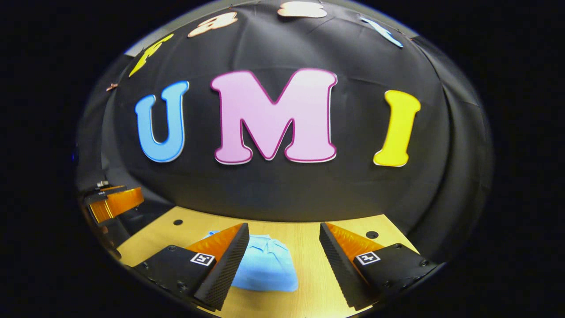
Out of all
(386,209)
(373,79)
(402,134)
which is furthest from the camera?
(386,209)

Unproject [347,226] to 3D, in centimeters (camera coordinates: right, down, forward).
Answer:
(26.4, 29.9, 48.8)

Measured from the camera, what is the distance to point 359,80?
0.321 m

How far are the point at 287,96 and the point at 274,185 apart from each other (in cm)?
31.0

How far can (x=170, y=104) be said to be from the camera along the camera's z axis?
1.100ft

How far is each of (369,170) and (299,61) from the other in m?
0.449

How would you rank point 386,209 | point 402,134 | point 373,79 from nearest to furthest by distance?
point 373,79, point 402,134, point 386,209

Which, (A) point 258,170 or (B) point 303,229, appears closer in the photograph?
(A) point 258,170

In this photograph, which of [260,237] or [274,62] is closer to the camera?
[274,62]

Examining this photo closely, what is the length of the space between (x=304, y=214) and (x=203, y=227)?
1.448 feet

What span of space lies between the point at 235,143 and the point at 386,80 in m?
0.564

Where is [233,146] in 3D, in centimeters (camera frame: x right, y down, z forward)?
(-14.3, -5.3, 39.0)

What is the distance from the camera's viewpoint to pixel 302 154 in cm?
40.1

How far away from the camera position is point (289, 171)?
0.427 metres

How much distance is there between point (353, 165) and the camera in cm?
40.8

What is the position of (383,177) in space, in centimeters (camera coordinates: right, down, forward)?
(36.2, 6.0, 41.8)

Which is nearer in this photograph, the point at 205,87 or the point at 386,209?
the point at 205,87

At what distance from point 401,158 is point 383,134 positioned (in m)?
0.140

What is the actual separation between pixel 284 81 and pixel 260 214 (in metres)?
0.546

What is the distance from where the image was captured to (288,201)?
487mm

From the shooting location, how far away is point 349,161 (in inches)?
15.91

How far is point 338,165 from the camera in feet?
1.350

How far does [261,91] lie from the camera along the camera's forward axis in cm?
34.2
